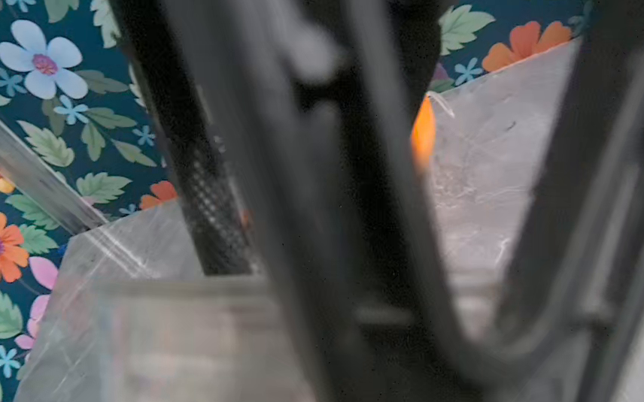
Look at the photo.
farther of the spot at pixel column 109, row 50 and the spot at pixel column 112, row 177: spot at pixel column 112, row 177
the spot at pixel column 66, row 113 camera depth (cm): 65.9
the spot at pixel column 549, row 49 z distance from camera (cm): 57.9
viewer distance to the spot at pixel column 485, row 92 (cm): 56.4
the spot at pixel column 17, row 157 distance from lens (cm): 67.9
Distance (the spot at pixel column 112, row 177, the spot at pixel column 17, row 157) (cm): 10.6
